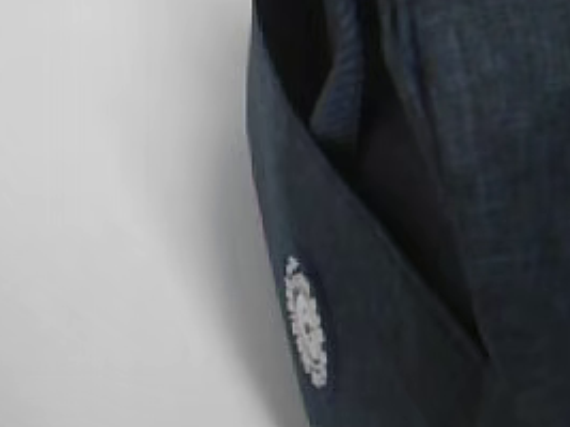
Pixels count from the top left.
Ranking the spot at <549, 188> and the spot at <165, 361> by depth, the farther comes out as the spot at <165, 361>.
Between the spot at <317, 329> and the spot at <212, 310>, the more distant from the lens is the spot at <212, 310>.
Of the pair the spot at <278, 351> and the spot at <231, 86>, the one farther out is the spot at <231, 86>.
